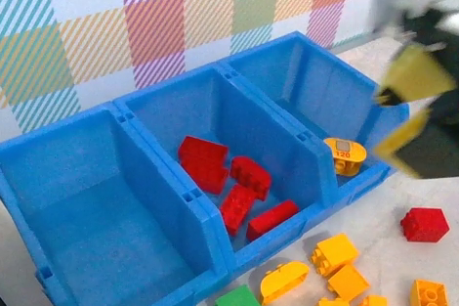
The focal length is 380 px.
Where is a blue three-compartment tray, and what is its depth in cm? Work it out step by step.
Position in the image: (129, 244)
Opposite edges: (162, 82), (260, 262)
Size in the image = √((260 - 162)² + (262 - 82)²) = 205 px
True size ≈ 24.9 cm
Distance = focal length × true size / size in the image = 380 × 24.9 / 205 = 46.2 cm
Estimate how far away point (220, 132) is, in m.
0.562
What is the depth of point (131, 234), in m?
0.472
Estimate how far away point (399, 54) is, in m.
0.312
